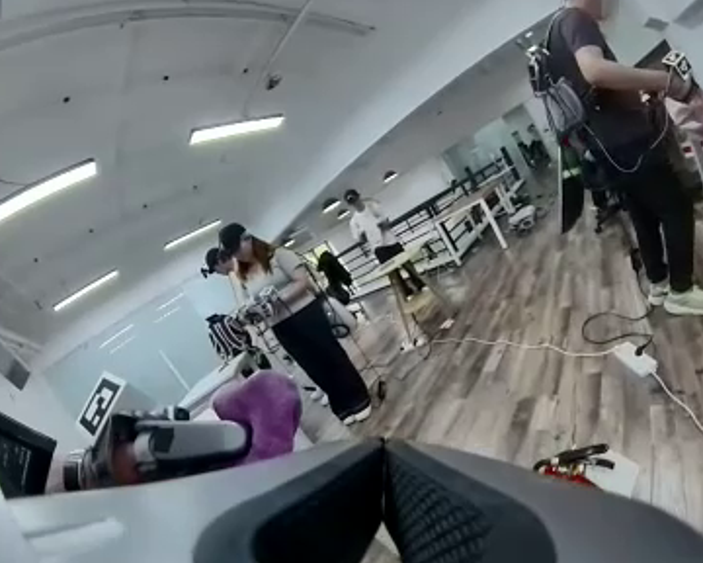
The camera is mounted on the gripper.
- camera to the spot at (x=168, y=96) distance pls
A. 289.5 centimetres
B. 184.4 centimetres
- A. 289.5 centimetres
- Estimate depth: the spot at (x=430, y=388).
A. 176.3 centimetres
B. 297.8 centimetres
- A. 176.3 centimetres
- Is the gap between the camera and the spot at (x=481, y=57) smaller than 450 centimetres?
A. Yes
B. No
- A. Yes
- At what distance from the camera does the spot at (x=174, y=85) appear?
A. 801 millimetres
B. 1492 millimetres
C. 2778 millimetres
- C. 2778 millimetres
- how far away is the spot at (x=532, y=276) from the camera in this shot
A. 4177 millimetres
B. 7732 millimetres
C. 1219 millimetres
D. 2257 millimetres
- D. 2257 millimetres
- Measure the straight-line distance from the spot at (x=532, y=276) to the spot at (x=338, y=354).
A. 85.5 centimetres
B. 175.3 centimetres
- B. 175.3 centimetres
